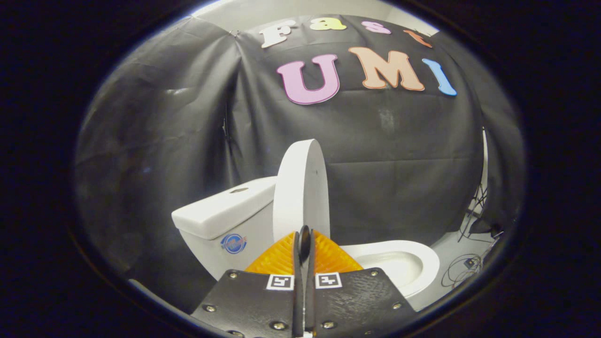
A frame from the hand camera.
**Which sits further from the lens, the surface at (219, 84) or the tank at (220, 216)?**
the surface at (219, 84)

